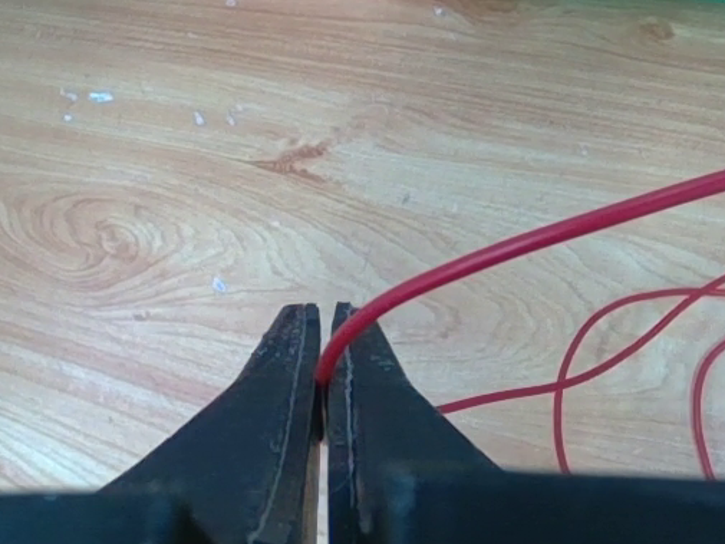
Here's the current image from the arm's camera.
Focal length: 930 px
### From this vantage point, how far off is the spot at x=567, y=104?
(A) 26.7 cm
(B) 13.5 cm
A

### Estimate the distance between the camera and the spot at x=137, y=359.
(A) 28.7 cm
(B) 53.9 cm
A

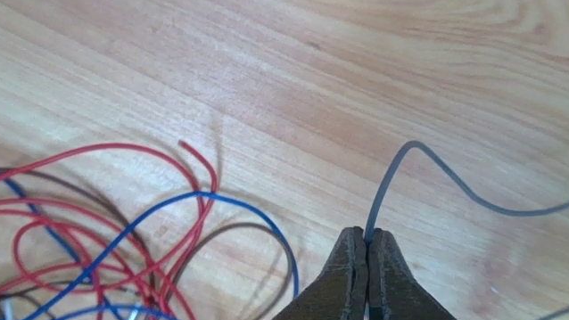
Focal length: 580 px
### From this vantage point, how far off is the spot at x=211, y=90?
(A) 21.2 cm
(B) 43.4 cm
A

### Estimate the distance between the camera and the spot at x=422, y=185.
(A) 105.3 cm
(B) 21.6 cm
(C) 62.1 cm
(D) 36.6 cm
B

